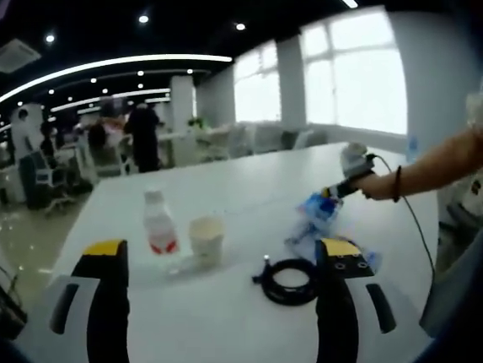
* **the paper cup at <206, 230> width estimate:** 5.6 cm
* **range to the paper cup at <206, 230>:** 32.1 cm
